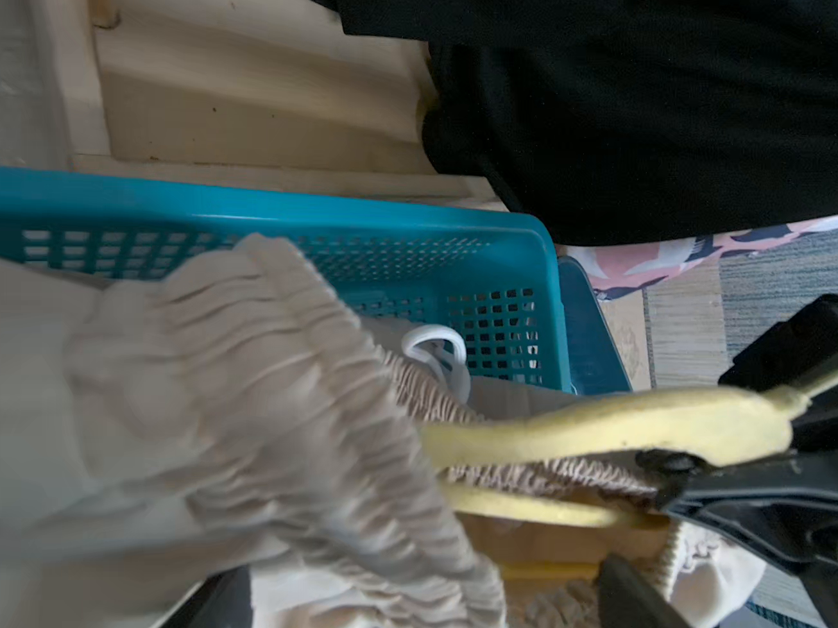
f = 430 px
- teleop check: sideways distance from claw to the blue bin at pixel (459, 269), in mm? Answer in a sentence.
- The lateral offset of the blue bin at pixel (459, 269) from the gripper fingertips is 20 mm right.
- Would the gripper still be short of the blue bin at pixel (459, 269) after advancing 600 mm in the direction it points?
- No.
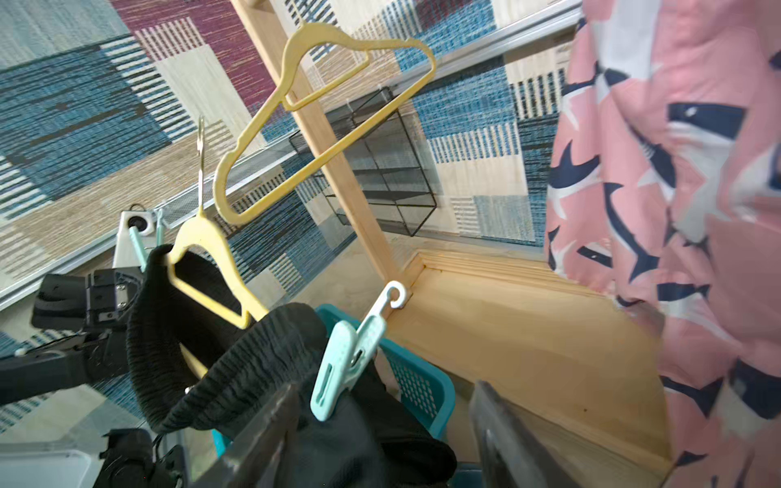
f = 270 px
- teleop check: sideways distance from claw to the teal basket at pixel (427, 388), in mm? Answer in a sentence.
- The lateral offset of the teal basket at pixel (427, 388) from the gripper fingertips is 54 mm right.
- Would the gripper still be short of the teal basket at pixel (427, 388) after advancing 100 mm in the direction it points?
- Yes.
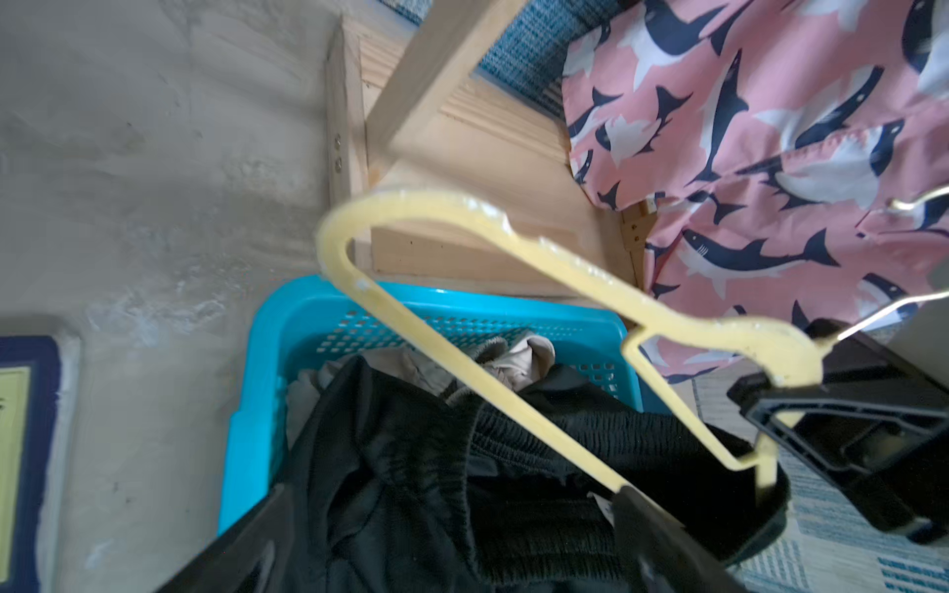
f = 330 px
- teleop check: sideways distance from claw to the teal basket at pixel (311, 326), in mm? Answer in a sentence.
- The lateral offset of the teal basket at pixel (311, 326) from the gripper fingertips is 82 mm left.
